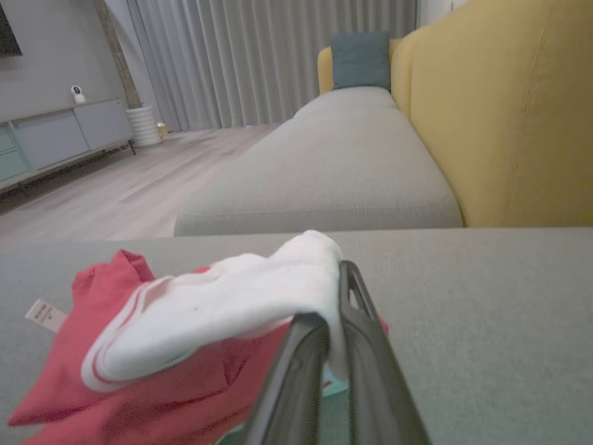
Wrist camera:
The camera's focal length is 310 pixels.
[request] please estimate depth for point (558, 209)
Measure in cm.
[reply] It's roughly 39.0 centimetres from the lens.
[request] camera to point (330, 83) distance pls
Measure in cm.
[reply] Somewhere near 259.0 centimetres.
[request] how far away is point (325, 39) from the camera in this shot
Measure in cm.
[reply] 325.7 centimetres from the camera.
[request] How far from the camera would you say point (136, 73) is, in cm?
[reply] Roughly 355.7 centimetres.
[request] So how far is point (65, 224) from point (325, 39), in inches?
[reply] Looks like 113.4 inches.
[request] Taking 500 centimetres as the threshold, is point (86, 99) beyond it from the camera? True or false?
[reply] False.
